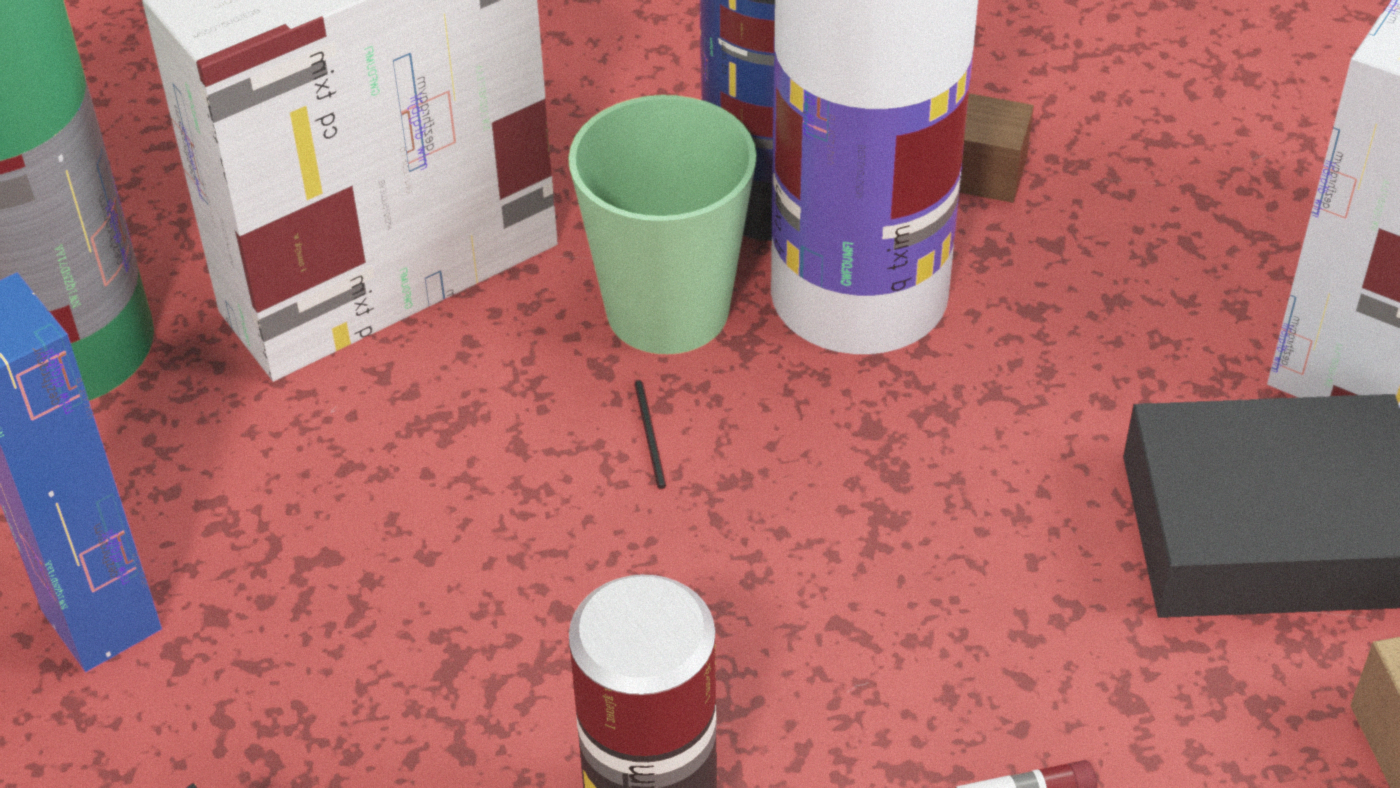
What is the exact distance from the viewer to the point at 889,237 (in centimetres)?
102.9

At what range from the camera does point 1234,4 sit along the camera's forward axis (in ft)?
4.140

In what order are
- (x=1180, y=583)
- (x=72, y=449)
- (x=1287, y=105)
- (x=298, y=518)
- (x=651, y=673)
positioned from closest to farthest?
(x=651, y=673), (x=72, y=449), (x=1180, y=583), (x=298, y=518), (x=1287, y=105)

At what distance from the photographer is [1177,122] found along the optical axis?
119.6 centimetres

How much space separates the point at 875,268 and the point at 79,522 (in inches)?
14.75

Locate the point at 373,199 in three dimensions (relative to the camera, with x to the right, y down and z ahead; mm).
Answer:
(-151, -90, 1041)

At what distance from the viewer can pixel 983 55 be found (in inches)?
48.62

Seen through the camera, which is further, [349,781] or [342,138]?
[342,138]

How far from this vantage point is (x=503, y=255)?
3.672ft

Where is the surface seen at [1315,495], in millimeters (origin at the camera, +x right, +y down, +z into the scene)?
(266, 44, 974)

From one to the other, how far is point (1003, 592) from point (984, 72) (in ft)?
1.161

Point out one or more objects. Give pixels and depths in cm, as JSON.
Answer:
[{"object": "box", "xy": [64, 490], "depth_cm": 89.1}, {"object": "cup", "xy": [672, 256], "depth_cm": 102.6}]

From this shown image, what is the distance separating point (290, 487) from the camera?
1.034 metres

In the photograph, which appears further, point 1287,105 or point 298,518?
point 1287,105

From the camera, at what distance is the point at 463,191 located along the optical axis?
107.4cm

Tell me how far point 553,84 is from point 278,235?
251 millimetres

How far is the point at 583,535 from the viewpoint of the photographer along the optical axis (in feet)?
3.325

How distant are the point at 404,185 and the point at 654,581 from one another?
30.1cm
